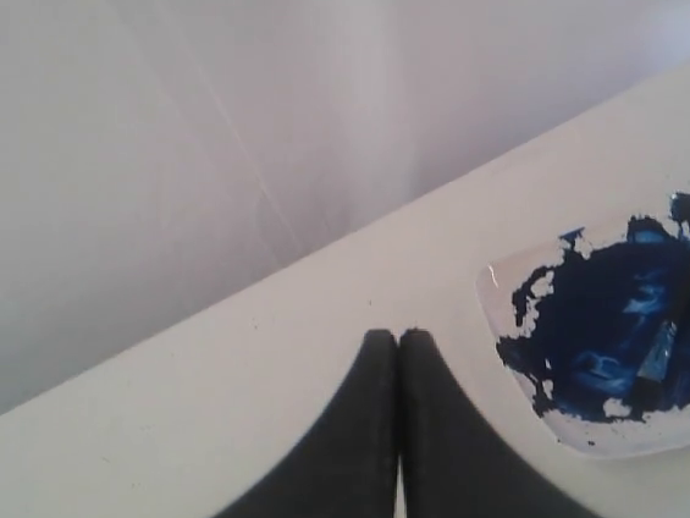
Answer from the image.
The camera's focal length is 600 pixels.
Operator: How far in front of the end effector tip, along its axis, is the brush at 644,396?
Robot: about 10.8 inches
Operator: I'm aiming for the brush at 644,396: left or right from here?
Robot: right
